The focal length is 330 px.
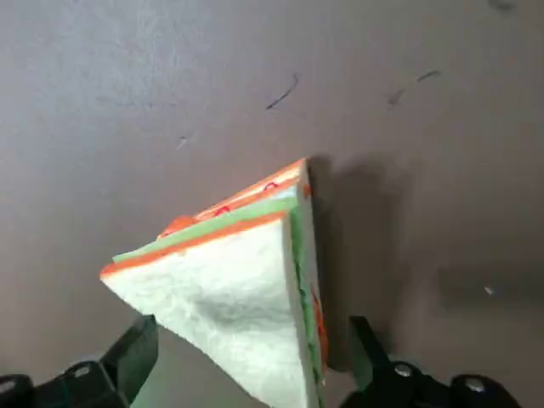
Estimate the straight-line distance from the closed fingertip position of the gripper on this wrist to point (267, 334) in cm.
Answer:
0.9

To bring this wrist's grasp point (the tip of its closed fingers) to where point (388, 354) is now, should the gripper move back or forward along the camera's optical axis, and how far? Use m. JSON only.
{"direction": "forward", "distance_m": 0.039}

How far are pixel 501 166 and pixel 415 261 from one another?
0.188 feet

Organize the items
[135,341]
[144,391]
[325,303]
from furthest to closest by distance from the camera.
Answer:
[144,391] → [325,303] → [135,341]

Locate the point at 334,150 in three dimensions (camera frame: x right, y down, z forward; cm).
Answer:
(2.7, -2.5, 14.8)

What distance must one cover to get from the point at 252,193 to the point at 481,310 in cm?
12.6

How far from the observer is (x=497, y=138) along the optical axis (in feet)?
0.40

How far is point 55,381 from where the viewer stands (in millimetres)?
92

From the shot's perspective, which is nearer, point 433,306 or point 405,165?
point 405,165

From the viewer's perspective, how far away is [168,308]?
0.532 feet

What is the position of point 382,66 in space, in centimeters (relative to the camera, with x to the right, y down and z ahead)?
(4.2, -5.3, 12.6)

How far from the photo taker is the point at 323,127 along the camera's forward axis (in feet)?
0.47

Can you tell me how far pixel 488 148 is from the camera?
12.6cm

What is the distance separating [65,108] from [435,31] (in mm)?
196

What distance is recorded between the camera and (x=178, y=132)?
0.566ft

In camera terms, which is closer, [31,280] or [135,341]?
[135,341]

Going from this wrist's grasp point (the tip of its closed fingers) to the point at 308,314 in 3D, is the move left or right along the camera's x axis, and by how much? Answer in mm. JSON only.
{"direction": "right", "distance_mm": 24}

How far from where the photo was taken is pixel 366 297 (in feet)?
0.59

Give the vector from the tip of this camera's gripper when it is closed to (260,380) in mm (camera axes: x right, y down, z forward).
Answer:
(2, 35, 11)

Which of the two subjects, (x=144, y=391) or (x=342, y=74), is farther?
(x=144, y=391)

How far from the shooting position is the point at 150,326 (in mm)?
130

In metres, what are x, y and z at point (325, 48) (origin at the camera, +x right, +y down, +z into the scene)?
(0.021, -0.062, 0.129)

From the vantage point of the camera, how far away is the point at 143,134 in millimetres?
181

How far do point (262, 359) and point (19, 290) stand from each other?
0.30m

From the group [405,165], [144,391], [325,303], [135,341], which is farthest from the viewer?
[144,391]

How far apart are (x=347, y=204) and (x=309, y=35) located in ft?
0.25

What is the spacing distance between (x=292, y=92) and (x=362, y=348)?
106mm
